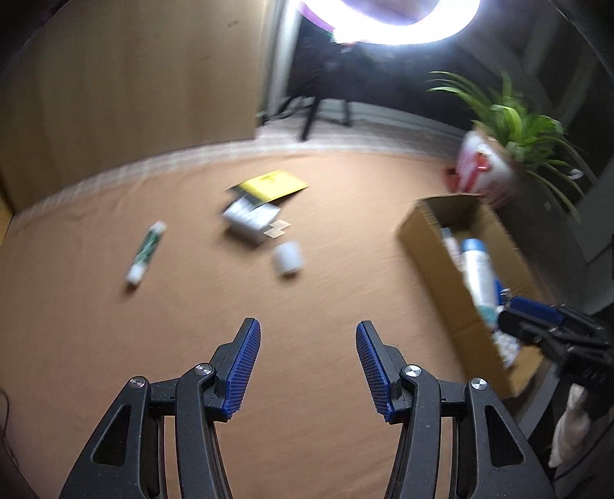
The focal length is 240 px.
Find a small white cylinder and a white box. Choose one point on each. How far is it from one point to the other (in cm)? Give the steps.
Small white cylinder: at (288, 259), depth ≈ 23.9 cm
White box: at (250, 222), depth ≈ 23.9 cm
Difference across the image ≈ 5.5 cm
Depth difference = 23.9 - 23.9 = 0.0 cm
Straight-line distance = √(difference across the image² + depth difference²) = √(5.5² + 0.0²) = 5.5 cm
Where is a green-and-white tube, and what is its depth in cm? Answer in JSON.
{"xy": [146, 249], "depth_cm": 20.8}
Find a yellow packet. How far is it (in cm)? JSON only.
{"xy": [274, 184], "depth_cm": 29.3}
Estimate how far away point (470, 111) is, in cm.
57.8
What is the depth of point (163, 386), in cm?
6.7
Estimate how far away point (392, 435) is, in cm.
17.3
